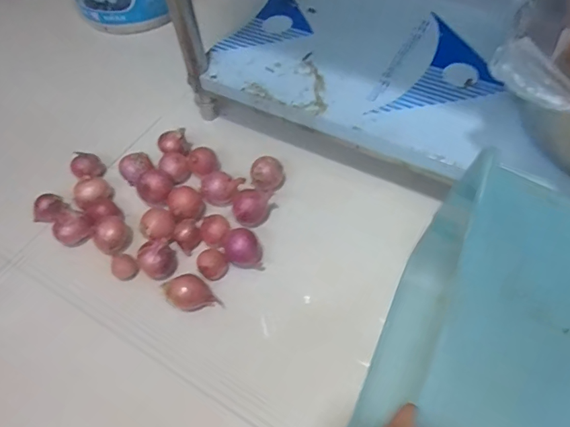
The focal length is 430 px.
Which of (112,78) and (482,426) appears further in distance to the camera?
(112,78)

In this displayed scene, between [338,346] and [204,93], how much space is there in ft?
1.601

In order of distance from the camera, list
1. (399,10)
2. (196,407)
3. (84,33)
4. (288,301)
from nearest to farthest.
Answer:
1. (196,407)
2. (288,301)
3. (399,10)
4. (84,33)

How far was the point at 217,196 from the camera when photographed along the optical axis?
2.246 feet

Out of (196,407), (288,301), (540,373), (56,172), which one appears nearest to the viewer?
(540,373)

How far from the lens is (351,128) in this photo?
650mm

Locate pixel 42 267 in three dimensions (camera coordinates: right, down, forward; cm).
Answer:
(-37.6, 8.4, 67.2)

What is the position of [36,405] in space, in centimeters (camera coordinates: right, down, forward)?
(-26.6, 20.6, 46.5)

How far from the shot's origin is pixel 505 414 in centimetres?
38.4

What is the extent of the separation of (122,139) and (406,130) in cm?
86.5

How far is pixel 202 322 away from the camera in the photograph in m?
0.597

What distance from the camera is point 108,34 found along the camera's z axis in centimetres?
104.2

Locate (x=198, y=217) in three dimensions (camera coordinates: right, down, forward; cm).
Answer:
(-13.5, 0.7, 67.7)

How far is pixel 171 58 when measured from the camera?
3.860 ft

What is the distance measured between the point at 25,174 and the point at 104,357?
2.655 feet

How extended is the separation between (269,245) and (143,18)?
72.1cm

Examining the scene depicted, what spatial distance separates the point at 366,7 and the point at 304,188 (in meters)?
0.389

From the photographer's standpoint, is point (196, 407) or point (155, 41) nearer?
point (196, 407)

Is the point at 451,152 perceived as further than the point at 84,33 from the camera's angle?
No

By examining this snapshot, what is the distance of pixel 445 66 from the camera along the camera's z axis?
704 mm

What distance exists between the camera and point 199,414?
1.855 feet

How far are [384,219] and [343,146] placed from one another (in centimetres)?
12.5

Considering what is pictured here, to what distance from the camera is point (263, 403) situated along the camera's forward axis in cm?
59.8
